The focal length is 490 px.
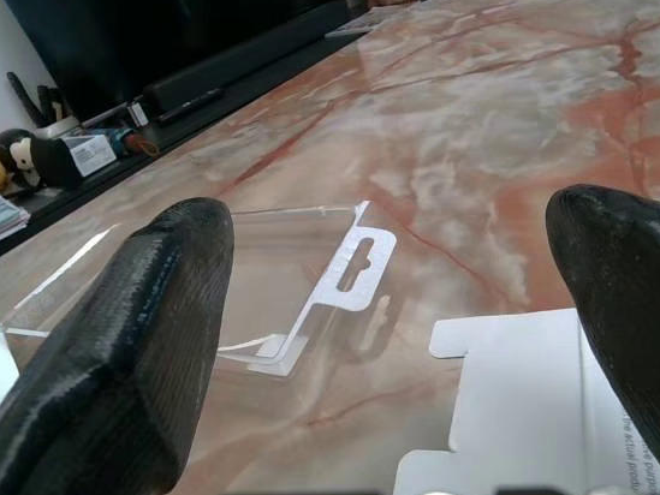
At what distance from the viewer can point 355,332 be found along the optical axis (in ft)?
0.638

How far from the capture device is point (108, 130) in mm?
1099

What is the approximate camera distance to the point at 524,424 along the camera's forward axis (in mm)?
108

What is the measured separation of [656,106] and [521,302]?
17.7 cm

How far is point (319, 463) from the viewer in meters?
0.152

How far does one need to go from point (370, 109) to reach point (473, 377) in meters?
0.320

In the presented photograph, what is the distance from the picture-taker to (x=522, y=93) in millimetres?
341

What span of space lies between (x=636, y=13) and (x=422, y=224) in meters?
0.334

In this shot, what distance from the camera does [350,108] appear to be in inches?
16.77

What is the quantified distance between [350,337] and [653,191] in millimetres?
147

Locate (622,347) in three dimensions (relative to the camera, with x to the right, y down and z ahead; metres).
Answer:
(0.046, 0.016, 0.076)

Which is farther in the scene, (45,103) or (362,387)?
(45,103)

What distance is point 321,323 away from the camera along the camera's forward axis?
20.4 centimetres

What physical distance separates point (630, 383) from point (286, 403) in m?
0.124

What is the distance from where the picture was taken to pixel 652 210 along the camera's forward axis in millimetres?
74

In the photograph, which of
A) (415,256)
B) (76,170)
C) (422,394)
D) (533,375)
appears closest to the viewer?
(533,375)

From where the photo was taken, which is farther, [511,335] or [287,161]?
[287,161]

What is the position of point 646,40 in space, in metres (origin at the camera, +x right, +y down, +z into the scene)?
(0.235, -0.154, 0.356)

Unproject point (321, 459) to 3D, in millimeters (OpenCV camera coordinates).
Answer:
(-3, 66, 153)

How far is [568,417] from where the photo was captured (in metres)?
0.105

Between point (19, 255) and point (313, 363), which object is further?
point (19, 255)

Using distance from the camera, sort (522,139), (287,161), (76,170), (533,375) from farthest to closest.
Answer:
(76,170), (287,161), (522,139), (533,375)
